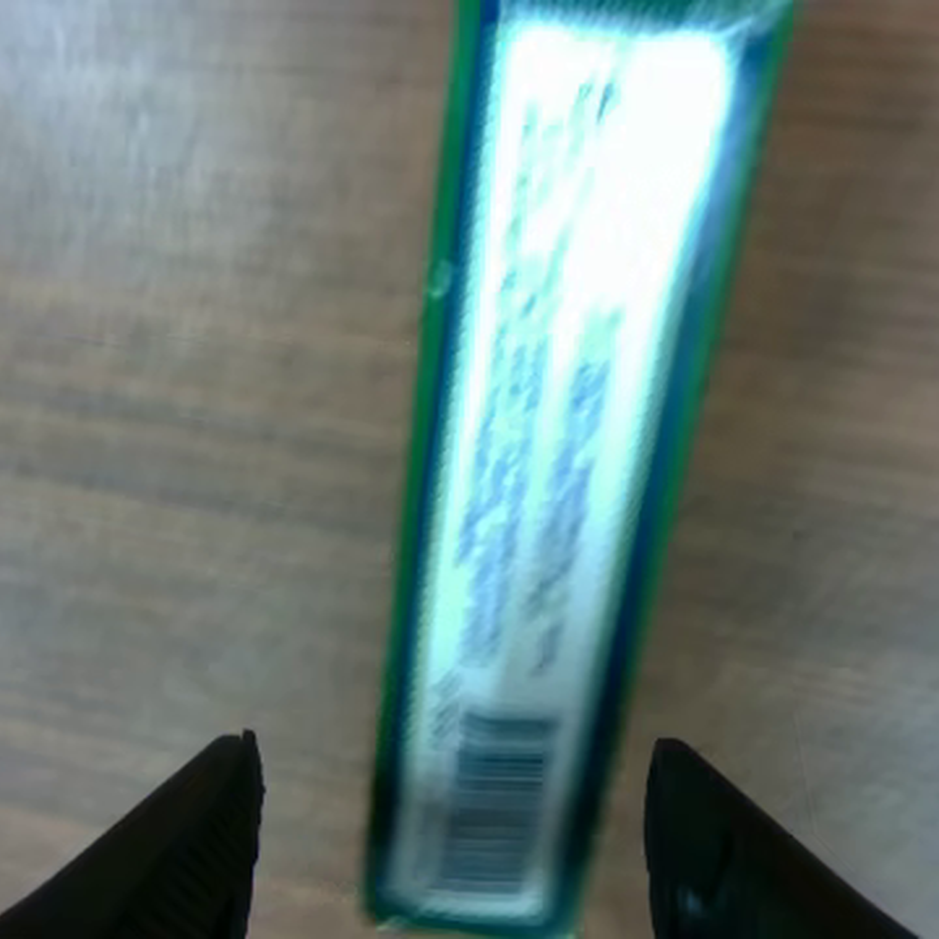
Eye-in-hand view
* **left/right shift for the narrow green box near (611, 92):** 0.4 in right.
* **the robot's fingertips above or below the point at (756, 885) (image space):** Above.
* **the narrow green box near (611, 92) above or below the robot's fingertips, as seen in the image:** Above.
